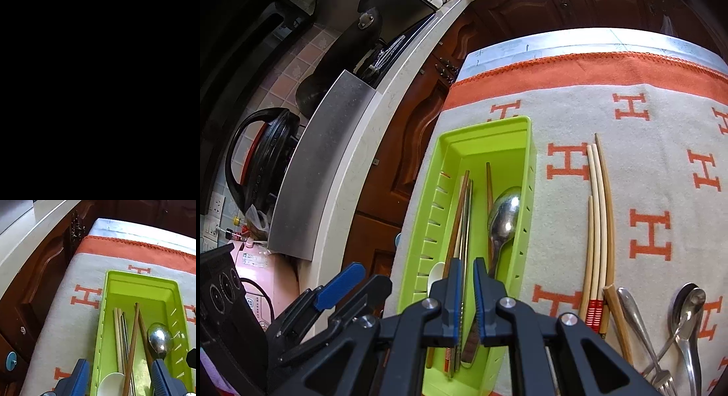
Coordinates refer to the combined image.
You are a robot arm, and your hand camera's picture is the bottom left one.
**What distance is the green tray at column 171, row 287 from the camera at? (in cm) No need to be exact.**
27

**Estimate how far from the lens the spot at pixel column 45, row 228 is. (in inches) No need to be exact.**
12

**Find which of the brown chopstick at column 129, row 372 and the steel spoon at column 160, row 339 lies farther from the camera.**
steel spoon

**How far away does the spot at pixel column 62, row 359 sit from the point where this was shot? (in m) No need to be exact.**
0.22

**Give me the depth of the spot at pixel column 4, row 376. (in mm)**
258

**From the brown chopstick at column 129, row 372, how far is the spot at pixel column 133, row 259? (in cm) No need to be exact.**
25

